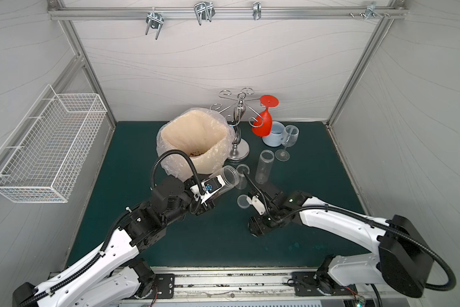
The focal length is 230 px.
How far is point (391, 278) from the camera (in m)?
0.452
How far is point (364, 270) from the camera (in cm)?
52.9
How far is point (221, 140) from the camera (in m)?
0.816
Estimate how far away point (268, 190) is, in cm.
67.4
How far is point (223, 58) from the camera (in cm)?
98.9
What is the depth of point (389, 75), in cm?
87.8
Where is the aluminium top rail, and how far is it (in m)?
(53, 13), 0.787 m
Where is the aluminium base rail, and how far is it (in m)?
(262, 284), 0.766 m
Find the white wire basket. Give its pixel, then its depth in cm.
(44, 158), 69.9 cm
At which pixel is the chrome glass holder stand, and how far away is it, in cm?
(239, 150), 112.5 cm
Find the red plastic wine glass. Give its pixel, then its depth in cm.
(259, 128), 102.8 cm
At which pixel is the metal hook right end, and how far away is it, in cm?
(371, 10), 78.0 cm
